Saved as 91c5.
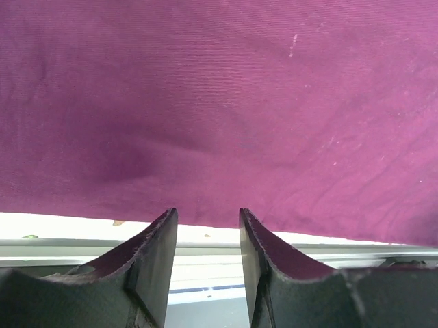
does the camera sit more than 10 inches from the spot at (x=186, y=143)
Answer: No.
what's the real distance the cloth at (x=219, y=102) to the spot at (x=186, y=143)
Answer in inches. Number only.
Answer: 1.3
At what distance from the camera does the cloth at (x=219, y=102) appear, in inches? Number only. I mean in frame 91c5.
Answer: 6.1
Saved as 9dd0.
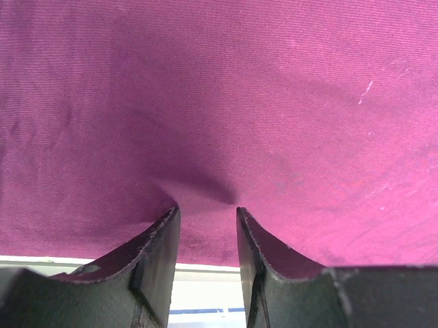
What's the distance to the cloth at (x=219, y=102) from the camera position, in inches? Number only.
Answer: 4.4
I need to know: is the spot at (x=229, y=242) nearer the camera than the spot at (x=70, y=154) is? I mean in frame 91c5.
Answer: No.
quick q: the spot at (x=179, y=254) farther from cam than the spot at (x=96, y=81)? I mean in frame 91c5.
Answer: Yes.
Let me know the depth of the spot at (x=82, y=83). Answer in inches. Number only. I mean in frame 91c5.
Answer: 5.0
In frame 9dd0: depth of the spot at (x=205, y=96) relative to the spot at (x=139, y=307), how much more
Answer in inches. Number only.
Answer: 1.4
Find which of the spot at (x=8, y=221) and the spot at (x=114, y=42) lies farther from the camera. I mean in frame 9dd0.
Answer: spot at (x=8, y=221)
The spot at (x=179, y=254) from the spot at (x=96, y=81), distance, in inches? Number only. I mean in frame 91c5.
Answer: 6.8
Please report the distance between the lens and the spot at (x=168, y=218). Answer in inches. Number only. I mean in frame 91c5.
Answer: 4.8
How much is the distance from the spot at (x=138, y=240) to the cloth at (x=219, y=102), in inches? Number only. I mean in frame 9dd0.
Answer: 2.5
